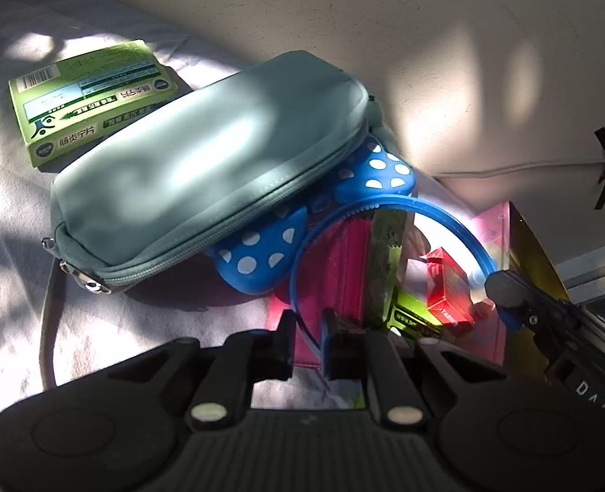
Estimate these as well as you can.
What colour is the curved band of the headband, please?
The curved band is blue.

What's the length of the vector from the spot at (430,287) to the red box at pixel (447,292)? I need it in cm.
2 centimeters

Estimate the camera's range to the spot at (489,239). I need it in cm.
39 centimeters

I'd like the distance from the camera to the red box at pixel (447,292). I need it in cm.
31 centimeters

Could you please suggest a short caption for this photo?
Zippered pouch among assorted small items

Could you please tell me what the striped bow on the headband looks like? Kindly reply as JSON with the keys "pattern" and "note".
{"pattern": "polka dots", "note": "The bow is not striped; it has white dots."}

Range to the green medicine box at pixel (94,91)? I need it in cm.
17 centimeters

